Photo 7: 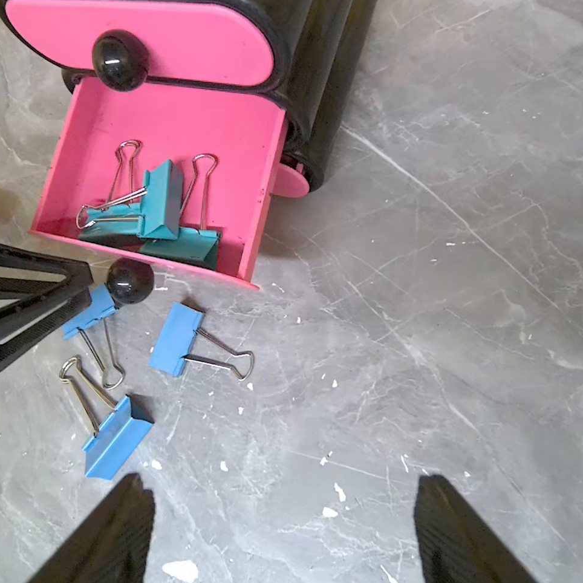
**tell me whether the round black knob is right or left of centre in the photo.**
left

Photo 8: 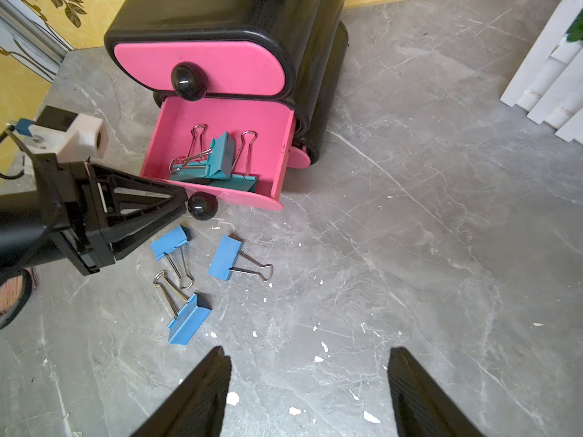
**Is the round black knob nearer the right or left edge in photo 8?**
left

